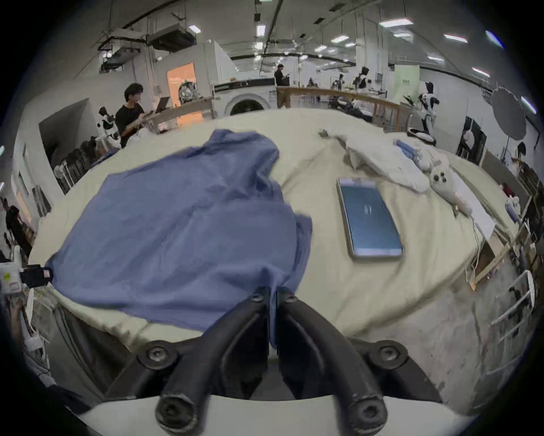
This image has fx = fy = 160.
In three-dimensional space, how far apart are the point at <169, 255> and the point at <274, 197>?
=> About 7.3 inches apart.
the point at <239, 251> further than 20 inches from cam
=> no
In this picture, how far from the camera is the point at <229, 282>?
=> Its depth is about 7.1 inches.
